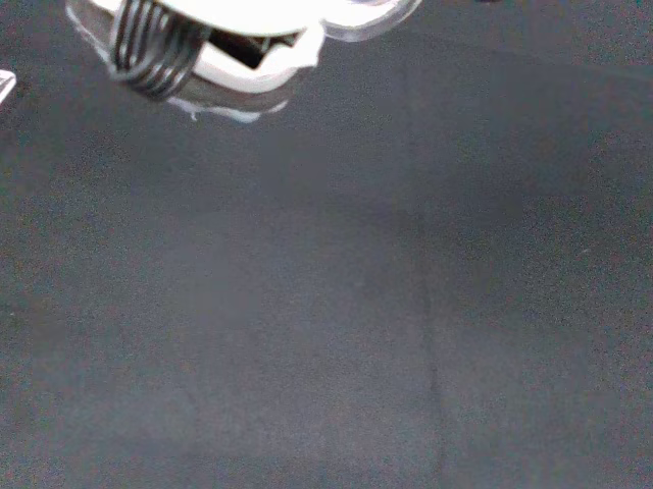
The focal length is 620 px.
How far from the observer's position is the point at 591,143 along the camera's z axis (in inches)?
19.85

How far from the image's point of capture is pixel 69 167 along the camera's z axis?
37.2 centimetres

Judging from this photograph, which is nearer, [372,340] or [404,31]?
[372,340]

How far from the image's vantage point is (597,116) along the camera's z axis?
1.749 feet

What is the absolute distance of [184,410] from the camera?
28.9 centimetres

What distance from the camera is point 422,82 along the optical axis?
1.683 ft

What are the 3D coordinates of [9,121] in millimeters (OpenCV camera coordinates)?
(-196, -76, 385)

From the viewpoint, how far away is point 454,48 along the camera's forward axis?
560 mm

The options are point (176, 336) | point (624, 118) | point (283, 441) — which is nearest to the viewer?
point (283, 441)

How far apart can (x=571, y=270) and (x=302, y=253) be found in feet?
0.577

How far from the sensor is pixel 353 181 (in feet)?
1.364

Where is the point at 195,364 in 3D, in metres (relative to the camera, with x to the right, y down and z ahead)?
(-0.065, 0.058, 0.305)

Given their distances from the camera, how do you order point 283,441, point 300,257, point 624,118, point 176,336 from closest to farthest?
1. point 283,441
2. point 176,336
3. point 300,257
4. point 624,118

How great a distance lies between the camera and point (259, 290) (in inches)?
13.43

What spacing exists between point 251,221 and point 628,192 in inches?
11.35

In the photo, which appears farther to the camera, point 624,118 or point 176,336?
point 624,118

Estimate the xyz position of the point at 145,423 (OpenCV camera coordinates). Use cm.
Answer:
(-8.2, 8.0, 28.1)

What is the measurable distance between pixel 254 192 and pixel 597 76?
1.212 feet

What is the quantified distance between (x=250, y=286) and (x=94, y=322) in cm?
8.1

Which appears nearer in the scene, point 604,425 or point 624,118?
point 604,425

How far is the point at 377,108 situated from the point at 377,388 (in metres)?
0.239

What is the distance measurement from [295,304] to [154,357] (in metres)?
0.079

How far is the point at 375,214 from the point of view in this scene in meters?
0.399
